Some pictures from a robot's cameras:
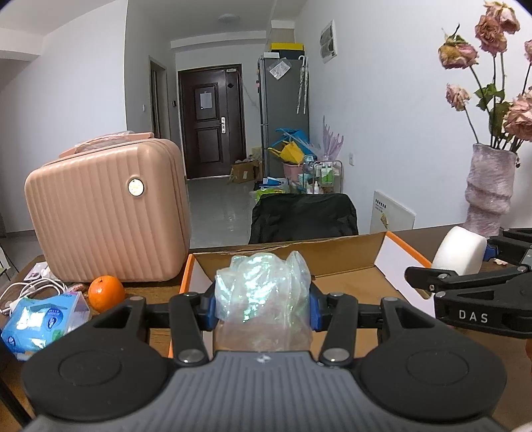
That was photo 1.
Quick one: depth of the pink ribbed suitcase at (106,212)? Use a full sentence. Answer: The camera is separated from the pink ribbed suitcase at (106,212) by 32.2 centimeters.
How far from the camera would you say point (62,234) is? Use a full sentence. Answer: Point (62,234) appears at a camera distance of 32.1 centimeters.
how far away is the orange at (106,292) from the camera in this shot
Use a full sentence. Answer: The orange at (106,292) has a depth from the camera of 30.1 centimeters.
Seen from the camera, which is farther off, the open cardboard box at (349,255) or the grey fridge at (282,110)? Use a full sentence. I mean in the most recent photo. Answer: Of the open cardboard box at (349,255) and the grey fridge at (282,110), the more distant from the viewpoint is the grey fridge.
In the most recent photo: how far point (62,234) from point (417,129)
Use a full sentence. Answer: The Euclidean distance from point (62,234) to point (417,129) measures 127.7 centimeters.
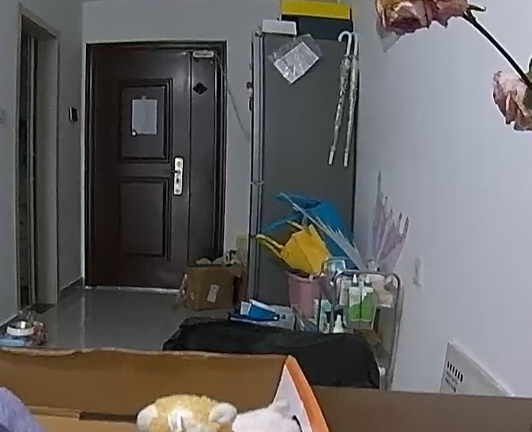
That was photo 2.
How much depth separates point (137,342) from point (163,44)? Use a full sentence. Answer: Point (163,44) sits deeper in the scene than point (137,342), by 131.3 centimeters.
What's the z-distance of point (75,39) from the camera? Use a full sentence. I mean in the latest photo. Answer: Judging by eye, point (75,39) is 445.8 centimeters from the camera.
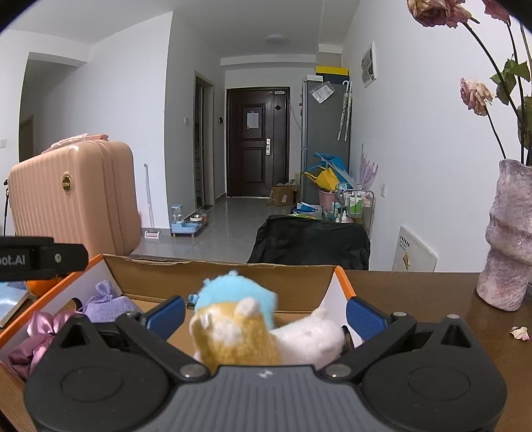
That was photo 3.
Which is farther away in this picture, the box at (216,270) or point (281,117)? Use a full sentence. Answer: Measured from the camera, the farther of the box at (216,270) and point (281,117) is point (281,117).
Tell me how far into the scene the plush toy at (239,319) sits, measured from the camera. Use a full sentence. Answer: The range from the camera to the plush toy at (239,319) is 10.6 centimeters.
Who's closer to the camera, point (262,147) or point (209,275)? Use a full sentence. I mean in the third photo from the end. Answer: Depth-wise, of point (262,147) and point (209,275), the nearer is point (209,275).
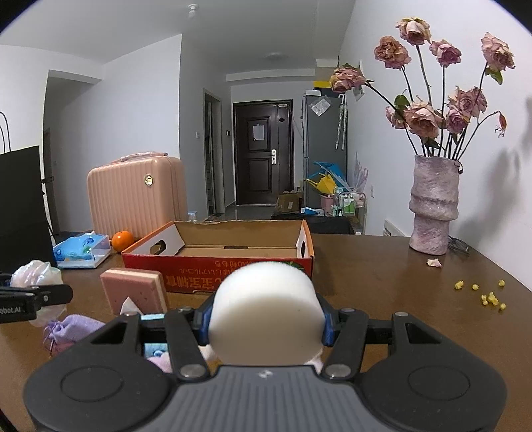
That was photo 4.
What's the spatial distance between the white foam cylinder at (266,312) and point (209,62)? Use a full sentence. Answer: In the real scene, the white foam cylinder at (266,312) and point (209,62) are separated by 417.1 centimeters, point to point.
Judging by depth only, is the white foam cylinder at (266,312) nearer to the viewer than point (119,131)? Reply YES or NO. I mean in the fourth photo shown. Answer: YES
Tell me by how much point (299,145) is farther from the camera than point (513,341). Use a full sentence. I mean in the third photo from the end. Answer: Subtracting the depth of point (513,341) from that of point (299,145) gives 191.4 centimeters.
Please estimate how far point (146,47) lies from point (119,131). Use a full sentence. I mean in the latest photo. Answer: The 3D distance between point (146,47) and point (119,131) comes to 121.0 centimeters.
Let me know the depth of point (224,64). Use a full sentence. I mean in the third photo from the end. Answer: The distance from the camera to point (224,64) is 474.7 centimeters.
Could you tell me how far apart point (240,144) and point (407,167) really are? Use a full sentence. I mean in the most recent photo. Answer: The segment joining point (240,144) and point (407,167) has a length of 404.1 centimeters.
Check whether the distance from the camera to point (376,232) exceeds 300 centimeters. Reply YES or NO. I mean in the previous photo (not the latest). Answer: NO
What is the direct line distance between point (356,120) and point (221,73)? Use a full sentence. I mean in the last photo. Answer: A string stretched from point (356,120) to point (221,73) would measure 287.6 centimeters.
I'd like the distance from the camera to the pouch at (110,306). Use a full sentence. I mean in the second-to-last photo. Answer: The pouch at (110,306) lies at roughly 21.3 centimeters from the camera.
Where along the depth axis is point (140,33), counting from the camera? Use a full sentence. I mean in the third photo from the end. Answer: Relative to the camera, point (140,33) sits at a depth of 467.6 centimeters.
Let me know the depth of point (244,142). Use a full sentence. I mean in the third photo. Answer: The camera depth at point (244,142) is 431.5 centimeters.
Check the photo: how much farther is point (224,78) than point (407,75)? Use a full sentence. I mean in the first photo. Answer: Measured from the camera, point (224,78) sits behind point (407,75) by 302.3 centimeters.
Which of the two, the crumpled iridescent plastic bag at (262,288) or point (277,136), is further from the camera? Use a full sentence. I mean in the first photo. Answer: Measured from the camera, the farther of the crumpled iridescent plastic bag at (262,288) and point (277,136) is point (277,136).
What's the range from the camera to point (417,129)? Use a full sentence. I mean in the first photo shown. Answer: Judging by eye, point (417,129) is 91.9 centimeters from the camera.
